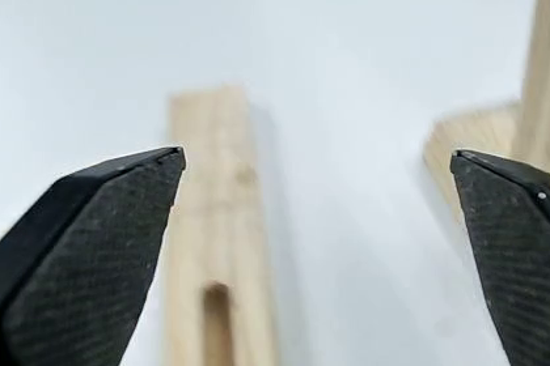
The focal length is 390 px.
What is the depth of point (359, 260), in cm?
15.4
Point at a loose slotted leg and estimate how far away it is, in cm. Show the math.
Location: (219, 303)
Endpoints: (166, 261), (266, 260)
Size in the image = sqrt((266 - 166)^2 + (261 - 260)^2) = 100 px
Real size: about 3.5 cm
Depth = focal length * real size / size in the image = 390 * 3.5 / 100 = 13.7 cm
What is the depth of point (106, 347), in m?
0.066
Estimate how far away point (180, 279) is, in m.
0.137
